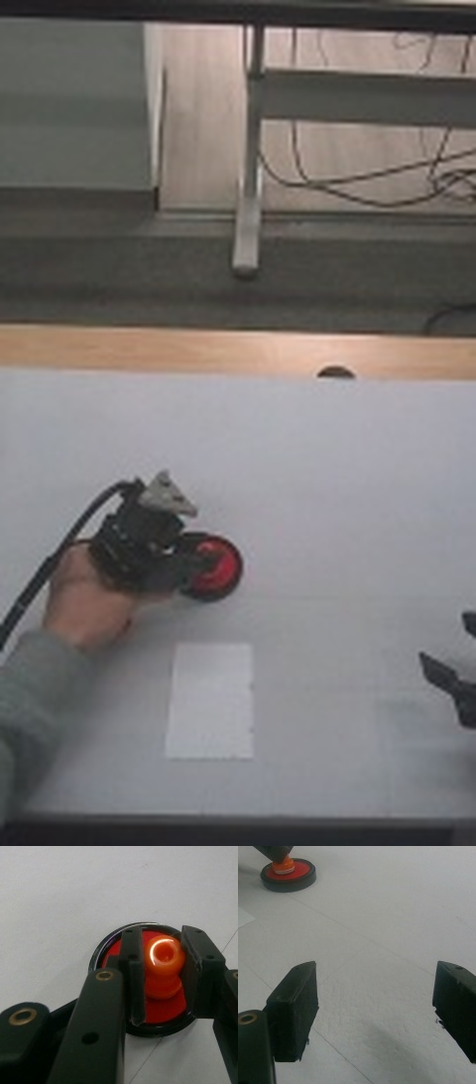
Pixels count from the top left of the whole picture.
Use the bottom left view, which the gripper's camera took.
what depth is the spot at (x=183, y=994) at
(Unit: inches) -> About 4.3 inches.
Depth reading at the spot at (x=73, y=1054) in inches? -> About 1.9 inches.
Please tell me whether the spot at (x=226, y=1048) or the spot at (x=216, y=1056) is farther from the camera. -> The spot at (x=216, y=1056).
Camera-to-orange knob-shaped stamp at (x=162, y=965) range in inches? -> About 3.8 inches.
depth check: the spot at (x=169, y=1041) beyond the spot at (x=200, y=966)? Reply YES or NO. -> YES.
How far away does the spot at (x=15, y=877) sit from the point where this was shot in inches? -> About 6.4 inches.
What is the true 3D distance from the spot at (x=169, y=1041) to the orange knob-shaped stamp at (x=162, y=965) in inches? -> About 1.9 inches.
